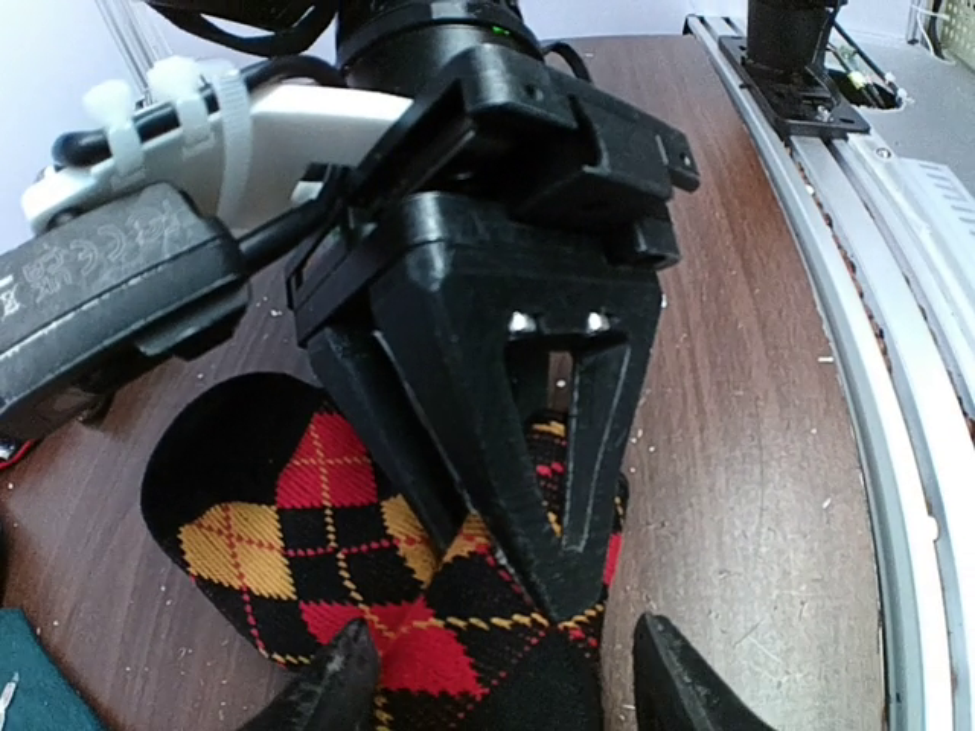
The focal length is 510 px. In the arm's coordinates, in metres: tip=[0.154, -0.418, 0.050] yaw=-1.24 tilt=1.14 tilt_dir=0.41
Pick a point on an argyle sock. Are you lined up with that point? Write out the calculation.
Argyle sock: at (268, 501)
Spot straight below the gripper: (506, 642)
Gap right in the picture ≈ -0.078 m
Gap up in the picture ≈ 0.045 m
Picture right, in the arm's axes = (cos(yaw), sin(yaw)) = (cos(-1.24), sin(-1.24)) = (0.325, -0.946)
Picture up, in the arm's axes = (-sin(yaw), cos(yaw)) = (0.946, 0.325)
Move = gap right * picture right + gap up * picture up = -0.078 * (0.325, -0.946) + 0.045 * (0.946, 0.325) = (0.017, 0.088) m
Goal = tip + move = (0.154, -0.418) + (0.017, 0.088) = (0.171, -0.330) m
Distance to move = sqrt(0.017^2 + 0.088^2) = 0.090 m
Lined up (within 0.02 m)? 0.090 >= 0.02, so no
